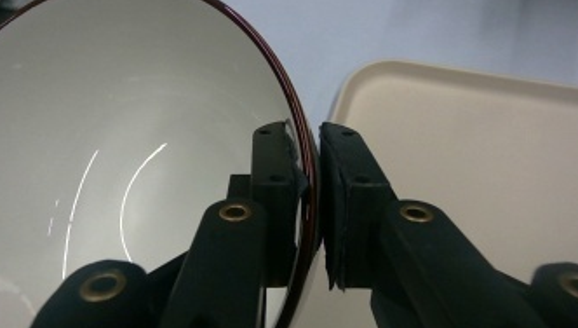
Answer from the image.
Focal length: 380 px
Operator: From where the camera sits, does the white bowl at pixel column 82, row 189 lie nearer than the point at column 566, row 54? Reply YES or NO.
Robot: YES.
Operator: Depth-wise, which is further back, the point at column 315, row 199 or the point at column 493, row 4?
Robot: point at column 493, row 4
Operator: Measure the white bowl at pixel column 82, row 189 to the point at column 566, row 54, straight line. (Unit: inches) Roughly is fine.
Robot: 13
